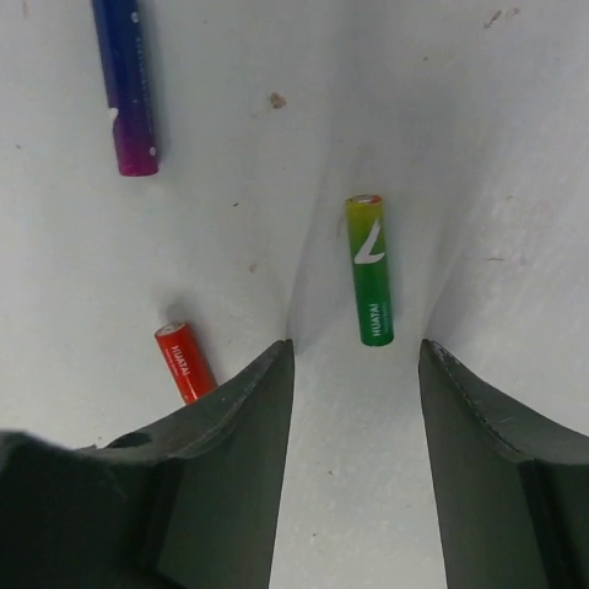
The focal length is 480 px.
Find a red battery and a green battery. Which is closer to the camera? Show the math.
Red battery: pixel (195, 381), depth: about 15.2 cm
Green battery: pixel (363, 209), depth: about 12.8 cm
Depths: 12.8 < 15.2
Answer: green battery
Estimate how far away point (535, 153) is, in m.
0.127
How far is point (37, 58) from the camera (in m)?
0.123
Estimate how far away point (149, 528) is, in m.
0.056
